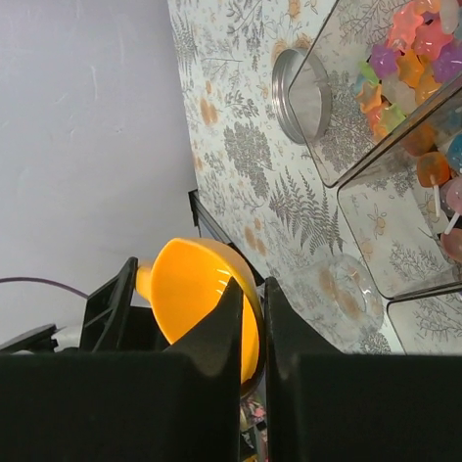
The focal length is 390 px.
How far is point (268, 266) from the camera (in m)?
0.588
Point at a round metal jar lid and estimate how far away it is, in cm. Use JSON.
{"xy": [302, 99], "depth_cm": 35.8}
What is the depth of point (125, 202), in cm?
82.3
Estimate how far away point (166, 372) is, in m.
0.034
